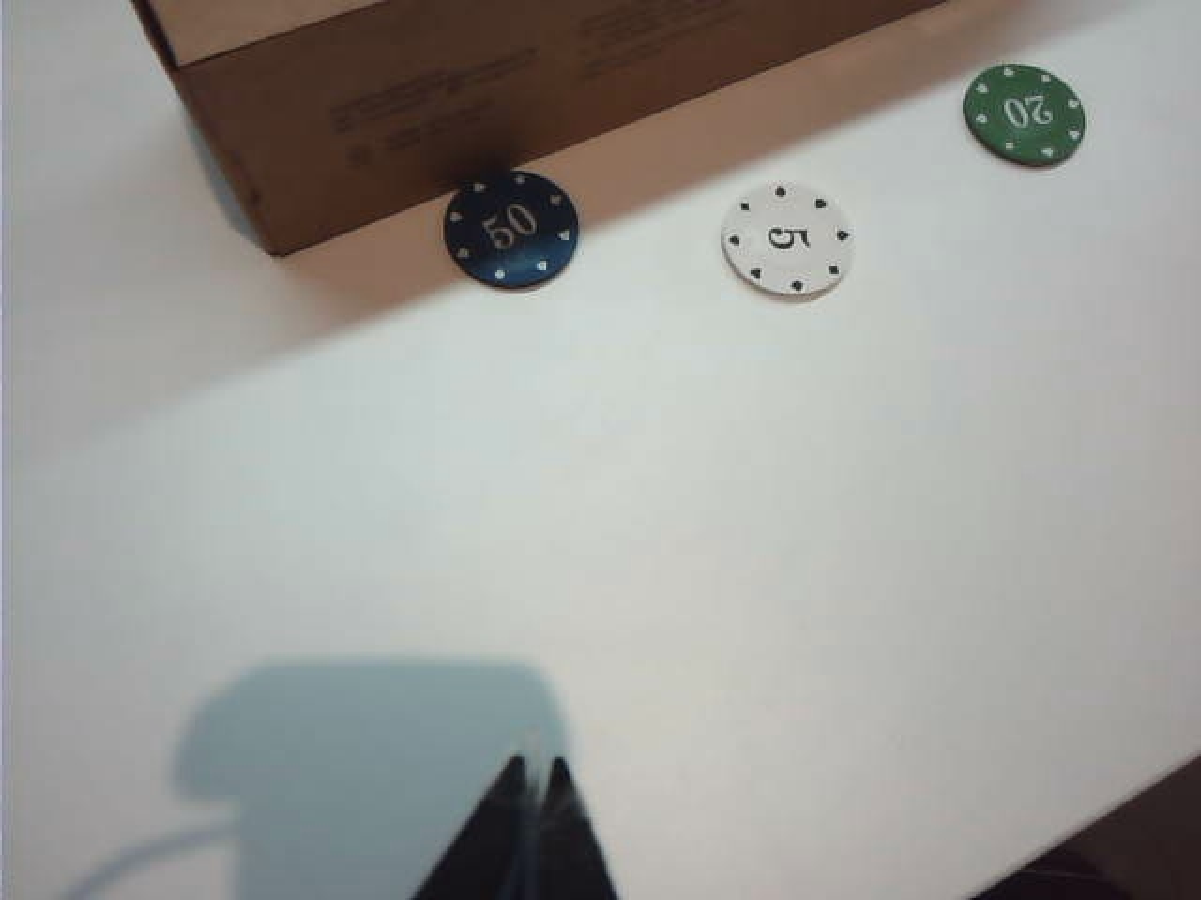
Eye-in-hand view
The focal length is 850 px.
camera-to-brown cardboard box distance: 20 cm.
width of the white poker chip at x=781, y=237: 4 cm.
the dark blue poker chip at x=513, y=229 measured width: 4 cm.
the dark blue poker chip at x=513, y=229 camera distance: 24 cm.
